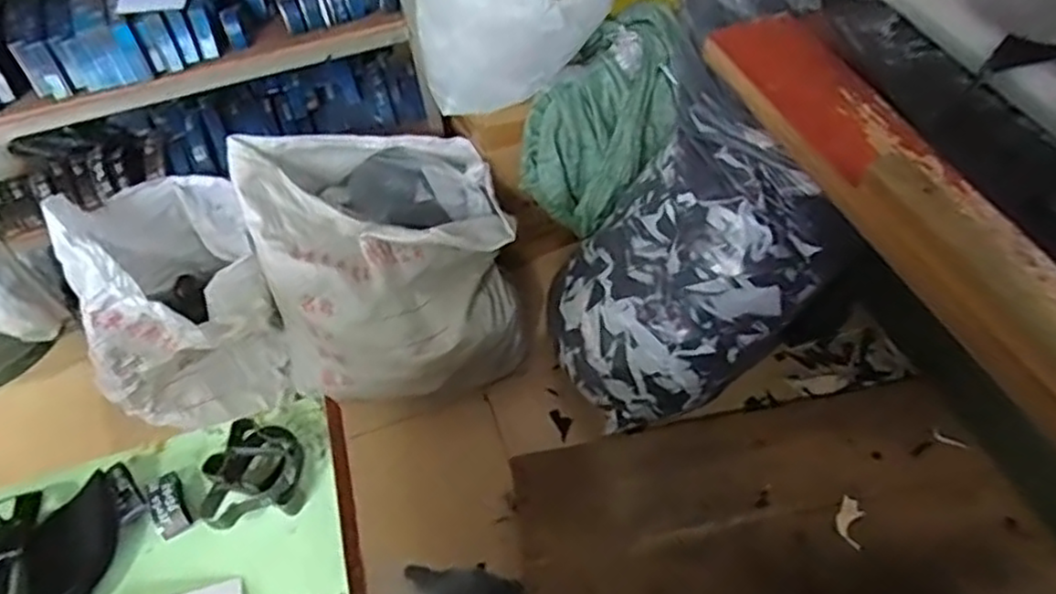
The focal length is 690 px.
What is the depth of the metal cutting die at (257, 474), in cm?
80.7
